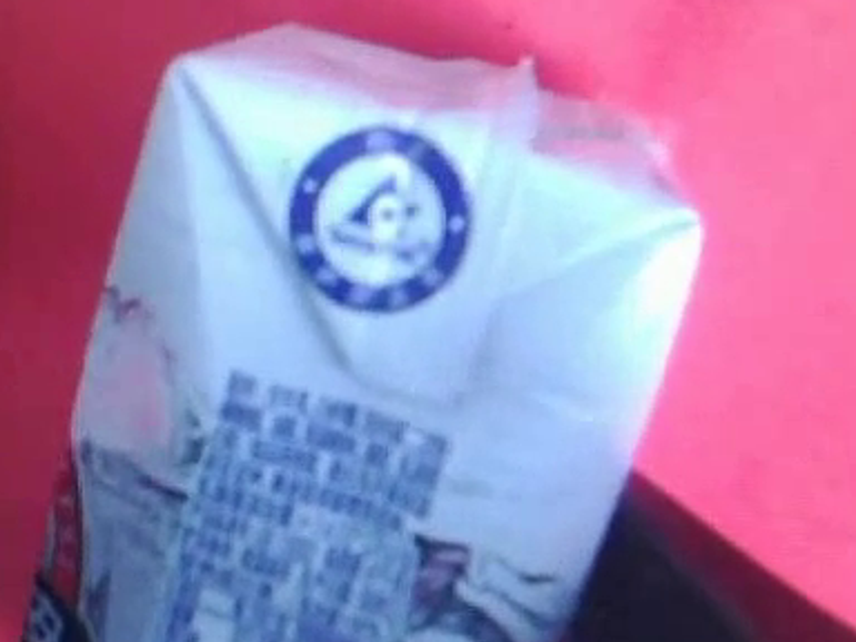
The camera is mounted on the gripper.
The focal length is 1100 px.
State the distance between the gripper fingertips and the milk carton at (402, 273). Report lengths in cm.
4.7
